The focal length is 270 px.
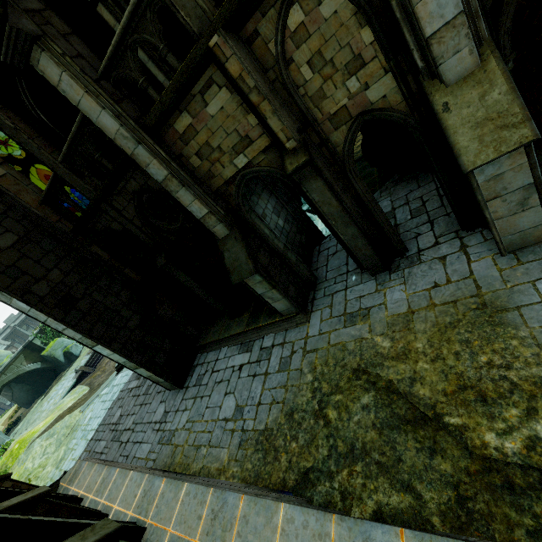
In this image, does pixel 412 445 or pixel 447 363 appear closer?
pixel 412 445

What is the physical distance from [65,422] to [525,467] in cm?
2308

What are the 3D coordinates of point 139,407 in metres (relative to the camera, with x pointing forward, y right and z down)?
(12.46, -6.06, 6.29)

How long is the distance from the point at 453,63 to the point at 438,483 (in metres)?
6.36

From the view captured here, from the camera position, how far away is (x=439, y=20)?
3891 mm

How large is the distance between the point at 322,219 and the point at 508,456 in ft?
18.7

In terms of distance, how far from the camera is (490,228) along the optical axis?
5312 millimetres

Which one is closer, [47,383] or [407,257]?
[407,257]

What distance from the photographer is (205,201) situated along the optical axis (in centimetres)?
729

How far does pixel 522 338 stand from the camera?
4.57m

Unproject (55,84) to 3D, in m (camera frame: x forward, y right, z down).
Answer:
(5.80, -4.61, -4.00)

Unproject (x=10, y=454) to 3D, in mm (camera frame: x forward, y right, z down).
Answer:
(18750, -18018, 12686)

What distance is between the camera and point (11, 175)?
9039mm

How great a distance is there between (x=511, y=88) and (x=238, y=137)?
485 centimetres

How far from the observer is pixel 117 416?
1348 cm

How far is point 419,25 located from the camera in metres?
4.02

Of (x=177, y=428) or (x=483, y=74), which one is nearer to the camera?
(x=483, y=74)

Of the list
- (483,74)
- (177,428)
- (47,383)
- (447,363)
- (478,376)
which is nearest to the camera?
(483,74)

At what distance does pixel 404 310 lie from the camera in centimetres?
645

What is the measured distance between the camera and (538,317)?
461 centimetres

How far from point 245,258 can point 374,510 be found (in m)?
5.76

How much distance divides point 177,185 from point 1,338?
73456 millimetres

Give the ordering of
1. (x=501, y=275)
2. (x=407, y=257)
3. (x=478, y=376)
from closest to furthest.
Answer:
(x=478, y=376) → (x=501, y=275) → (x=407, y=257)
